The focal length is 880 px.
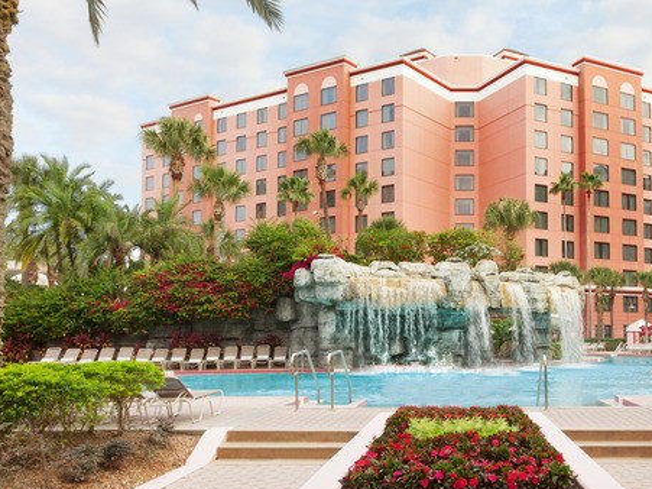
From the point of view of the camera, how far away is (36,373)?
32.8 ft

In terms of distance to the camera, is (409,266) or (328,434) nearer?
(328,434)

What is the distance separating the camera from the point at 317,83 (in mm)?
78277

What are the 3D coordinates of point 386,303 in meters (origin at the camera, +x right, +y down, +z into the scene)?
(2.31, 2.15, 32.75)

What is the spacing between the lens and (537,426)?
8692 mm

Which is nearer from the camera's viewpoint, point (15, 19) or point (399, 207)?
point (15, 19)

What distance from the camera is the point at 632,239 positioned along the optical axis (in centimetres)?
7272

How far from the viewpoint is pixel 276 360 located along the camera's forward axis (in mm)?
33746

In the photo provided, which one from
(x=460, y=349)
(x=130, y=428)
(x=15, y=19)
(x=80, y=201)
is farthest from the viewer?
(x=80, y=201)

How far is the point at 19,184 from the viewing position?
4785 cm

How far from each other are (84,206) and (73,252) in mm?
2696

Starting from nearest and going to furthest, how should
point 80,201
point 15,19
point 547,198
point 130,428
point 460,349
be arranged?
point 15,19
point 130,428
point 460,349
point 80,201
point 547,198

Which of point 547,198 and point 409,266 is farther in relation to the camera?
point 547,198

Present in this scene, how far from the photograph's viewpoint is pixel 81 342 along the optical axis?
35717 millimetres

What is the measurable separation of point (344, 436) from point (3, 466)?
409cm

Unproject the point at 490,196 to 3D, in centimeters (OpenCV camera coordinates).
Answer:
(1394, -406, 7298)

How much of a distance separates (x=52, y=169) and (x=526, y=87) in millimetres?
38677

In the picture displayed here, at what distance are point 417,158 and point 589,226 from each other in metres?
15.3

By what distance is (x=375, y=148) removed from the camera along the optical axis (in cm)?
7332

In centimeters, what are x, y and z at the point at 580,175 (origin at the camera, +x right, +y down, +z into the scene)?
(2087, -558, 6979)

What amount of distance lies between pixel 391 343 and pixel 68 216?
1730 cm

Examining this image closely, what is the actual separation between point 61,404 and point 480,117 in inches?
2706

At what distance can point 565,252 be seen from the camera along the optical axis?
229 ft
